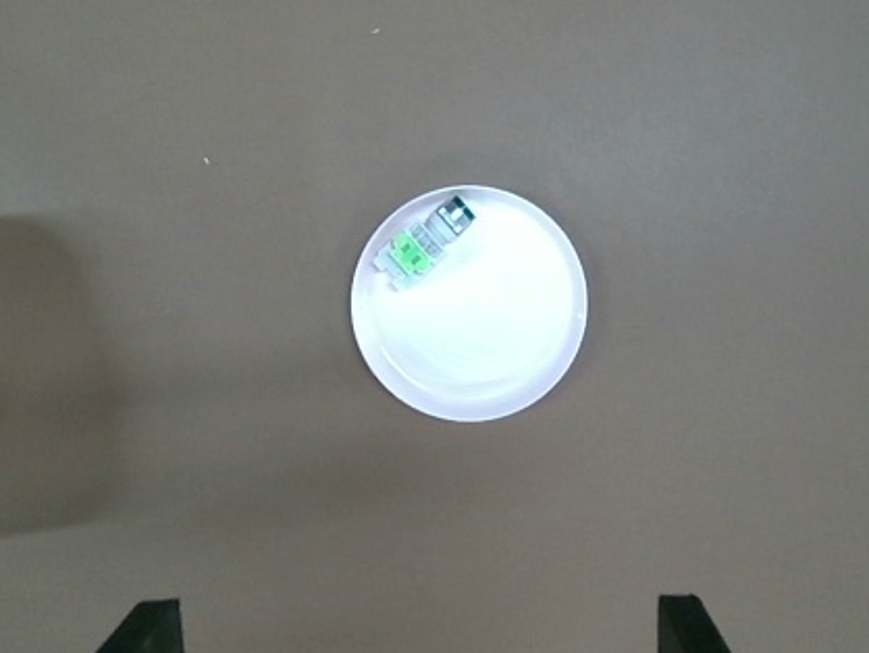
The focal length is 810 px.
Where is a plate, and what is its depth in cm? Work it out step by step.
Position in the image: (466, 346)
Endpoints: (352, 303), (587, 303)
Size in pixels = 587 - 352 = 235 px
Real size ≈ 18.4 cm
Depth = focal length × real size / size in pixels = 810 × 18.4 / 235 = 63.4 cm
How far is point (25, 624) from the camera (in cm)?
67.3
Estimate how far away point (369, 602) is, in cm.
66.9
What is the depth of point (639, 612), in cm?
66.8
